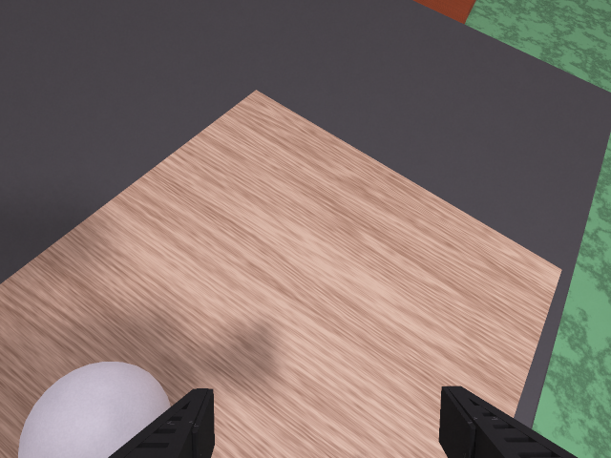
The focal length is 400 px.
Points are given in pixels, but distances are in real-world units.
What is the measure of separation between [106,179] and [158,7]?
214mm

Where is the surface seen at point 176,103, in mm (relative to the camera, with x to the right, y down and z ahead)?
(-103, -100, 322)

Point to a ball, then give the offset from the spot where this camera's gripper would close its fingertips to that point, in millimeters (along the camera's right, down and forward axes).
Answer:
[92,412], offset (-85, 16, 36)

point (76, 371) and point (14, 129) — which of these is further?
point (14, 129)

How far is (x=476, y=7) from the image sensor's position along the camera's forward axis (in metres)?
2.455

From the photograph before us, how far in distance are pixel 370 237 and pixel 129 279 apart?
156 millimetres

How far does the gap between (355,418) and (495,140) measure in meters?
0.266

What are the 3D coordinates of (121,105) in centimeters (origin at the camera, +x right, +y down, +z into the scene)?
(-14.2, -9.5, 31.3)

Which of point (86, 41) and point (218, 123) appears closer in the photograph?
point (218, 123)

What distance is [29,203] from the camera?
255mm

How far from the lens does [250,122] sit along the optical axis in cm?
32.1

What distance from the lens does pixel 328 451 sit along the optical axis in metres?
0.203

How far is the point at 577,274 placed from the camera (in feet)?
4.813

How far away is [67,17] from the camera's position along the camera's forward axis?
1.183 ft

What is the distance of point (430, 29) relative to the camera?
43.9cm

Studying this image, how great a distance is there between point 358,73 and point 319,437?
1.007 ft

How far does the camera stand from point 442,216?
0.298 m
